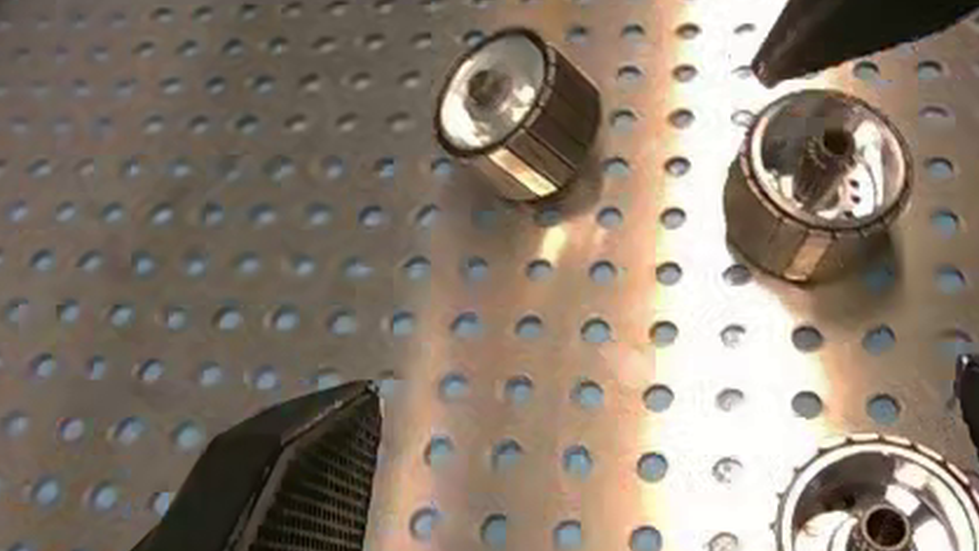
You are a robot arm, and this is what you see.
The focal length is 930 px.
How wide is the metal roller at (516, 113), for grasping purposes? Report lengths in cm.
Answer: 5.1 centimetres
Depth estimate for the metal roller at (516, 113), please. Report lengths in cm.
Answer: 26.8 centimetres
